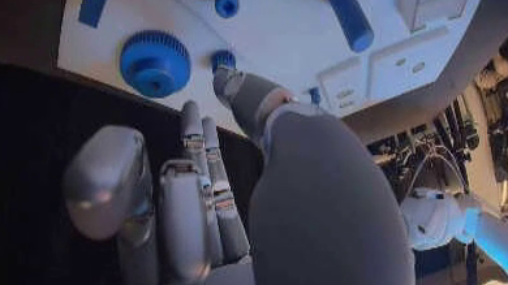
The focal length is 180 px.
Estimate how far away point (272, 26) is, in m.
0.11
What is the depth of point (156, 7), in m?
0.09
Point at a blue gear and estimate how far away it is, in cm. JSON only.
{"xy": [153, 63], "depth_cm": 11.0}
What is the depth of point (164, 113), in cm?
18.7
